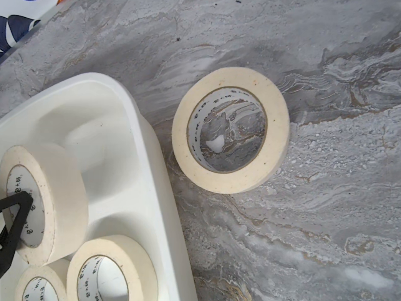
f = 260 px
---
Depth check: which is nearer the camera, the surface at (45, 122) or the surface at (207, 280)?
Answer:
surface at (207, 280)
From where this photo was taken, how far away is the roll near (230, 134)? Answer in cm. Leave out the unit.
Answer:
30.1
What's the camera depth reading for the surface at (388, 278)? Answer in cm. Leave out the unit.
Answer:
23.7
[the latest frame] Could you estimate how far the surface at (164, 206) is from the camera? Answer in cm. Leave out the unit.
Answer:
23.3
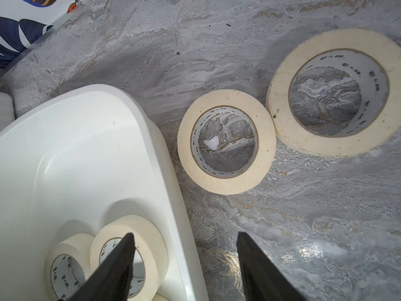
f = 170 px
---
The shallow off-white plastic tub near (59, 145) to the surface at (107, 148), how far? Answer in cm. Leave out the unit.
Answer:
11.5
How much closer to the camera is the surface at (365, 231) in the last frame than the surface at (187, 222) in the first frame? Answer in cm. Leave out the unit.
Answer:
9.6
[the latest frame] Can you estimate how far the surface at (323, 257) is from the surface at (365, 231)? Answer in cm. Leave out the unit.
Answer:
5.2
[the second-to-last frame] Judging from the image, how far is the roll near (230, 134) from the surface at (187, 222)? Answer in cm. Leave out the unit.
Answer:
10.7
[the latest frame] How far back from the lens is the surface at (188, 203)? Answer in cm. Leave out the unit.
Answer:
25.3
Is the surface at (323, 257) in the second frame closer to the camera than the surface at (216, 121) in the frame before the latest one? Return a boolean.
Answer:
True
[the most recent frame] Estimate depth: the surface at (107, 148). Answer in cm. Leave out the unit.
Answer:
28.2
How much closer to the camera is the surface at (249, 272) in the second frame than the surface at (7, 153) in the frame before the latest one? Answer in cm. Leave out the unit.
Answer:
19.0
